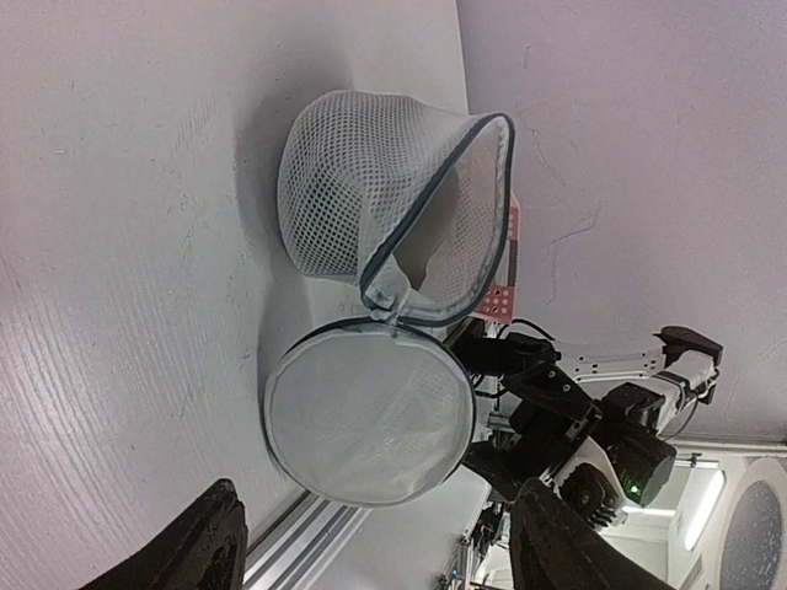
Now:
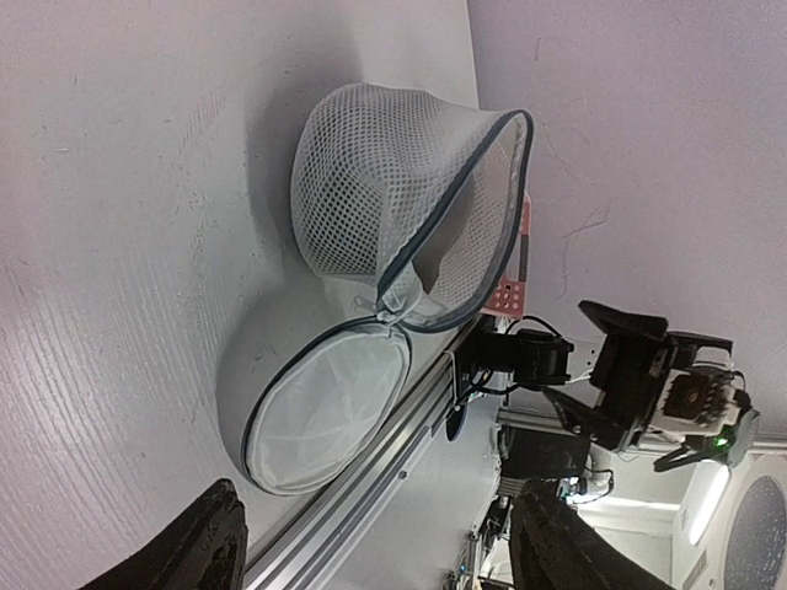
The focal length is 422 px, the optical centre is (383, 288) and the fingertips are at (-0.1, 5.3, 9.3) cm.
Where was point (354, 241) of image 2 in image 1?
[339, 241]
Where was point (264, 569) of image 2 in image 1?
[253, 564]
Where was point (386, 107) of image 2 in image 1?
[369, 112]
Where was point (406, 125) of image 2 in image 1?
[388, 129]
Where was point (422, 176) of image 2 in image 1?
[401, 177]
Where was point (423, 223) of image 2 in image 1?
[400, 221]
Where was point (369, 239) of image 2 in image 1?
[353, 238]
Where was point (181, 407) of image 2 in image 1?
[170, 402]
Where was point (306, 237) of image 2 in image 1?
[293, 238]
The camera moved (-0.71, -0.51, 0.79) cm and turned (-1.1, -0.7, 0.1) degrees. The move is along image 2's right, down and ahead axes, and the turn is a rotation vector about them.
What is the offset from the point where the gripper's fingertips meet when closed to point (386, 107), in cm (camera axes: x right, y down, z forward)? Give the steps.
Match in image 1: (369, 112)
Lens distortion: too large to triangulate
Depth ≈ 25.5 cm
Right of the camera ≈ 0.2 cm
Down from the camera ≈ -11.7 cm
Offset = (right, down, depth) − fingertips = (0.2, -11.7, 25.5) − (-0.1, 5.3, 9.3) = (0.3, -17.0, 16.2) cm
Between the fingers? no
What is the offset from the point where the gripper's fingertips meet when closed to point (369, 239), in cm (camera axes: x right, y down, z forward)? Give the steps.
Match in image 1: (353, 238)
Lens distortion: small
Without the rotation = (353, 238) rotated by (1.1, 0.7, -0.1) degrees = (358, 230)
Shift in x = 358 − 369 = -11 px
Pixels from centre = 358 − 383 = -25 px
Depth = (focal length × move right − pixels from centre × move ahead) / shift = (422 × (-0.71) − (-25) × 0.79) / (-11) = (-299.62 − (-19.75)) / (-11) = -279.87 / (-11) = 25.4 cm
Right of the camera = (x − centre x) × depth / focal length = (369 − 383) × 25.4 / 422 = -0.8 cm
Down from the camera = (y − centre y) × depth / focal length = (239 − 288) × 25.4 / 422 = -2.9 cm
Offset = (right, down, depth) − fingertips = (-0.8, -2.9, 25.4) − (-0.1, 5.3, 9.3) = (-0.7, -8.2, 16.1) cm
Between the fingers? no
